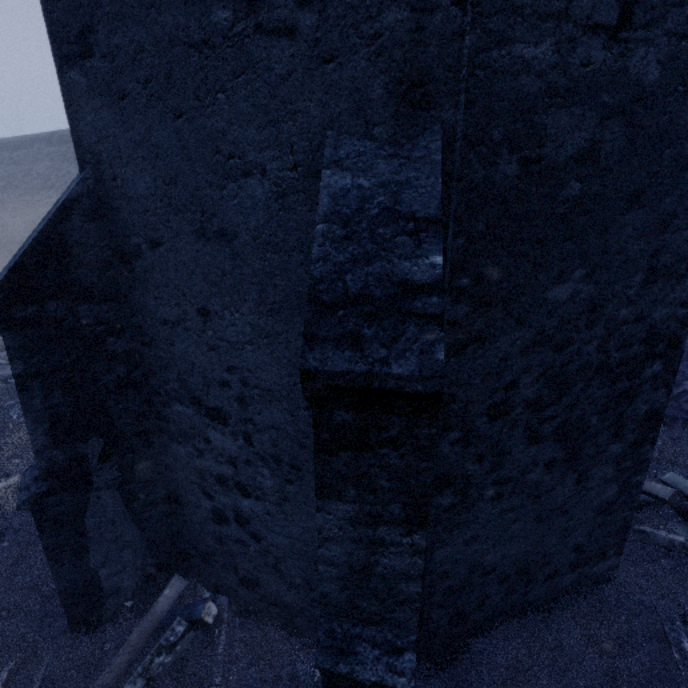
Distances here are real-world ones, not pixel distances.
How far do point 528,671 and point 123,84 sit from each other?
6463 millimetres

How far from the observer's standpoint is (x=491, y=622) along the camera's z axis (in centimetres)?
451

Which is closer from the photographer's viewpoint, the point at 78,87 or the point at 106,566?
the point at 78,87

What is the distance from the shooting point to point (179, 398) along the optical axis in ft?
13.7

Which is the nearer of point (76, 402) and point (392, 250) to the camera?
point (392, 250)

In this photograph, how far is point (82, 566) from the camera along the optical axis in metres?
4.33

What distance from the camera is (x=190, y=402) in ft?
13.5

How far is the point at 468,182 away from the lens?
2.79 m

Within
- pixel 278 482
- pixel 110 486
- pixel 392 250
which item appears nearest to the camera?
pixel 392 250

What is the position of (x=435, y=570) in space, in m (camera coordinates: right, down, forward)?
(0.85, 2.11, 3.86)

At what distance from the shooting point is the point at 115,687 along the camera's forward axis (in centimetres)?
398

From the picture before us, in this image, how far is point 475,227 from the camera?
2.91 m

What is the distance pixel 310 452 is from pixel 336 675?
1584 mm

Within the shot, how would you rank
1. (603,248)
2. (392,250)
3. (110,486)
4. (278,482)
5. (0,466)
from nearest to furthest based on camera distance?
(392,250), (603,248), (278,482), (110,486), (0,466)

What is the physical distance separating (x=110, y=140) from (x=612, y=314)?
4.43 m

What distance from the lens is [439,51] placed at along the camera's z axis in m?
2.47

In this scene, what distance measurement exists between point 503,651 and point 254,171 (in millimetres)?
5019

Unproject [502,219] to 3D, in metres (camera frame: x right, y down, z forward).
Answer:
(1.07, -0.83, 2.98)

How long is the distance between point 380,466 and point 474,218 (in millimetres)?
1743

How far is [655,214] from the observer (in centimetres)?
355

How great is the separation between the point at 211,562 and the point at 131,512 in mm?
1103

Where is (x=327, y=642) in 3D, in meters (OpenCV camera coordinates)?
(-0.10, 1.85, 2.53)

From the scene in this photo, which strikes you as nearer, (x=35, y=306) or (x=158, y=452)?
(x=35, y=306)
